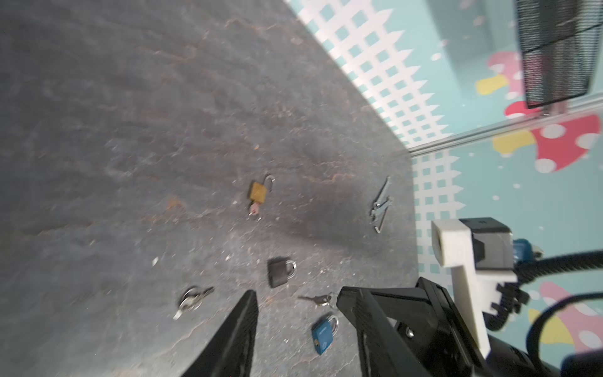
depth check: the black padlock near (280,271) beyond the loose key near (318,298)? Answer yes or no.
No.

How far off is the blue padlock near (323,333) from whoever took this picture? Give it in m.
0.352

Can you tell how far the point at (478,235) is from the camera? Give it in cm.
15.4

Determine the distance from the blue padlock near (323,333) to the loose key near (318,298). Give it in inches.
1.9

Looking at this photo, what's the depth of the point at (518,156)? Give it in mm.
699

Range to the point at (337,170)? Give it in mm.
488

